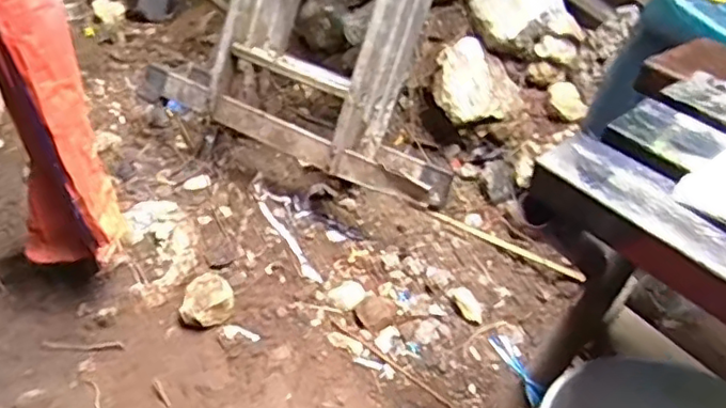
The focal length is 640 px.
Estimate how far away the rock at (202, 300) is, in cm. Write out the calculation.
Edges: (178, 308), (234, 308)
True size ~ 10.4 cm
Size in the image = 234 - 178 = 56 px
Depth = focal length * true size / size in the image = 640 * 10.4 / 56 = 118.9 cm
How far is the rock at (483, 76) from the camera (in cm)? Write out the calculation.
Edges: (431, 89), (519, 89)
True size ~ 20.8 cm
Size in the image = 519 - 431 = 88 px
Depth = focal length * true size / size in the image = 640 * 20.8 / 88 = 151.3 cm
